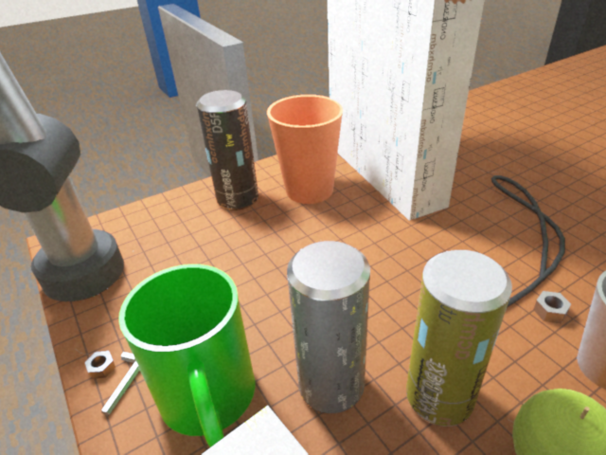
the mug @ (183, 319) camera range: 37.4 centimetres
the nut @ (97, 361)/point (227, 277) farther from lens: The nut @ (97, 361)
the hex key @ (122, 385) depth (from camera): 38.0 centimetres
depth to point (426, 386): 31.8 centimetres
